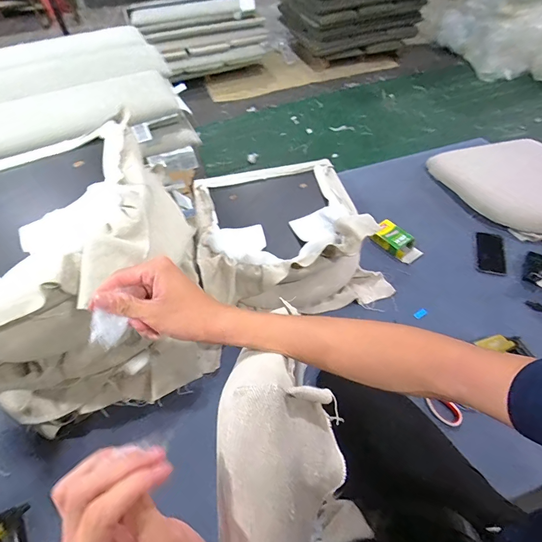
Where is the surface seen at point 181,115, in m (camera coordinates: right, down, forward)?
(-0.402, -0.703, 1.542)

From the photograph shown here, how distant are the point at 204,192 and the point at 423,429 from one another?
2.787 ft

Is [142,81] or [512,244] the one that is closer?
[512,244]

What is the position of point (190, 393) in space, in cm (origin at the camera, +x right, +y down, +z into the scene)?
(-18.1, 27.8, 77.3)

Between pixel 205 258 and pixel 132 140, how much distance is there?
307mm

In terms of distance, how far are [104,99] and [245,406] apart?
5.082ft

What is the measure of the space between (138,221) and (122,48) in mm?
1563

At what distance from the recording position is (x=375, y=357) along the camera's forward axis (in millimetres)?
342

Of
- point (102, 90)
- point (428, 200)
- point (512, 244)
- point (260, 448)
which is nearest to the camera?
point (260, 448)

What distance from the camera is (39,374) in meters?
0.568

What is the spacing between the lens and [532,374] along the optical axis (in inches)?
11.43

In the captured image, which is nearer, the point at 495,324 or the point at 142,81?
the point at 495,324

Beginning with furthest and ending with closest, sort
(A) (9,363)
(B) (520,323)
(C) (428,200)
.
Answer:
(C) (428,200) > (B) (520,323) > (A) (9,363)

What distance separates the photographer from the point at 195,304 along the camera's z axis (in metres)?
0.343

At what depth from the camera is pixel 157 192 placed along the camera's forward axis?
0.711 meters

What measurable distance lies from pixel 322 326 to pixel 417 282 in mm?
733

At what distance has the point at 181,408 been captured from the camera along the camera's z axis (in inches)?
30.37

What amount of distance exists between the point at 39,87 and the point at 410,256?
1786 mm

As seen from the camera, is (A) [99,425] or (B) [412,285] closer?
(A) [99,425]

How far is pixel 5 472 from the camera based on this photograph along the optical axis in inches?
28.19

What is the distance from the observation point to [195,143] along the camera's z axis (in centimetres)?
159.3

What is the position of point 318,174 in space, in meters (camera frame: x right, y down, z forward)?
(0.153, -0.311, 1.096)

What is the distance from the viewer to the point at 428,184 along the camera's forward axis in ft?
3.849
